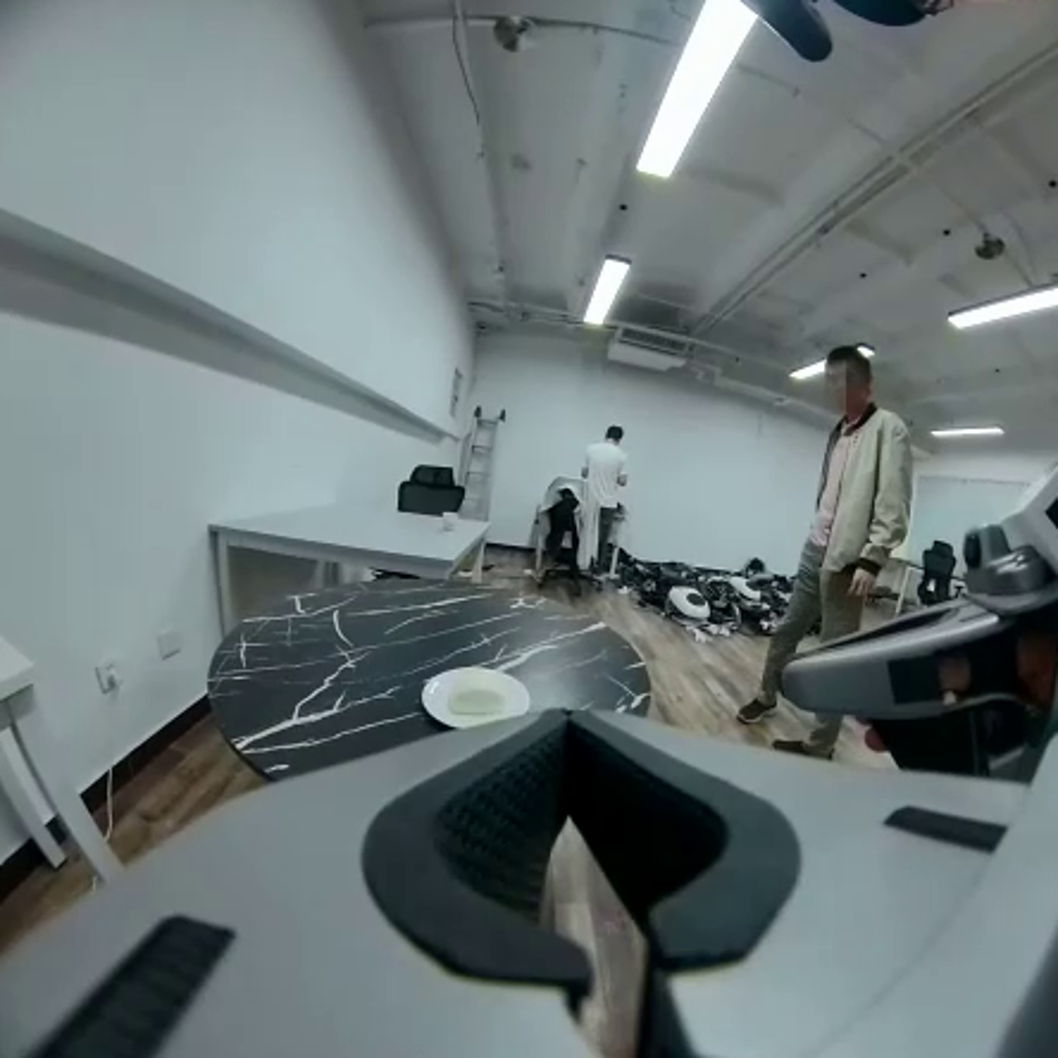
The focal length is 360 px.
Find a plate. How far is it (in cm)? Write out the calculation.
Location: (473, 696)
Endpoints: (422, 698), (530, 698)
Size in the image = 530 - 422 = 108 px
Real size ≈ 15.5 cm
Depth = focal length · real size / size in the image = 360 · 15.5 / 108 = 51.7 cm
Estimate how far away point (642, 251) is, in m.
2.763
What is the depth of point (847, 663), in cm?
13.1
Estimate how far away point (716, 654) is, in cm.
247.0
